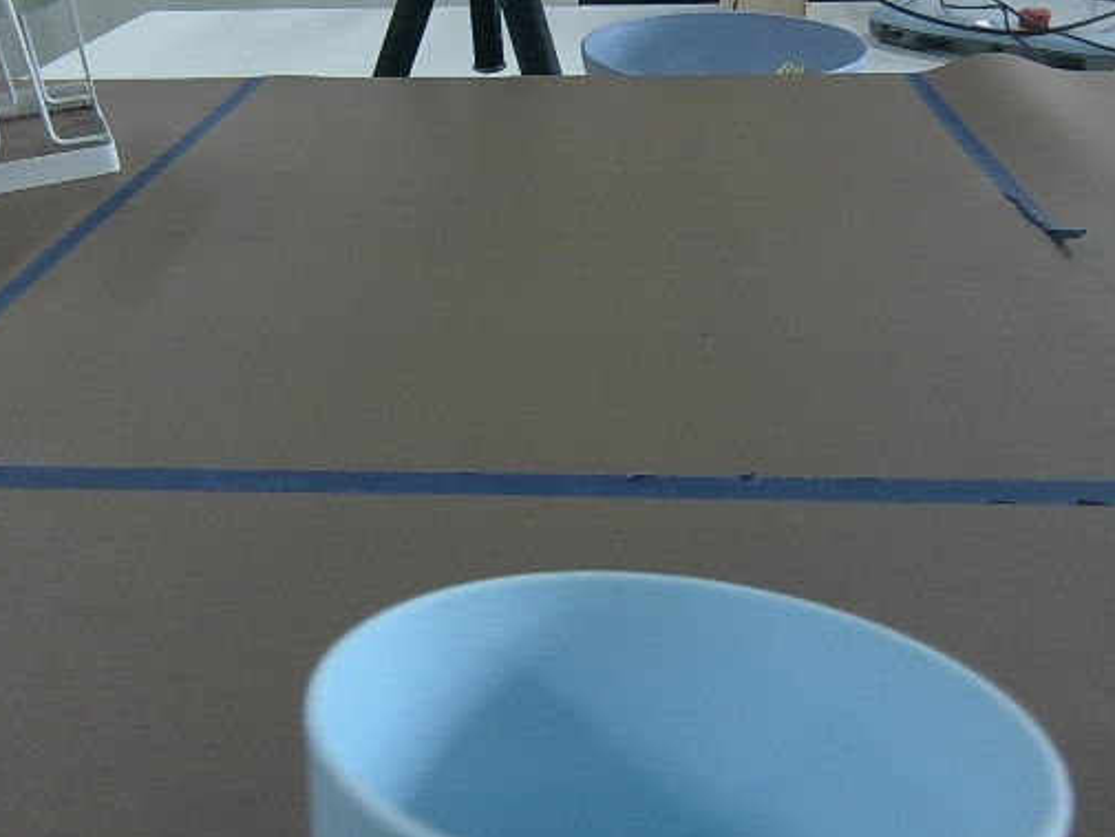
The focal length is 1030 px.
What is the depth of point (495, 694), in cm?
16.2
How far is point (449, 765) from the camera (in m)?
0.160
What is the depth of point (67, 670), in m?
0.231
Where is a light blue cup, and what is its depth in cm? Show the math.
Location: (542, 707)
Edges: (305, 708), (1021, 708)
Apparent span = 1021 - 305 = 716 px
Real span ≈ 11.1 cm
Distance from the camera = focal length · real span / apparent span = 1030 · 11.1 / 716 = 16.0 cm
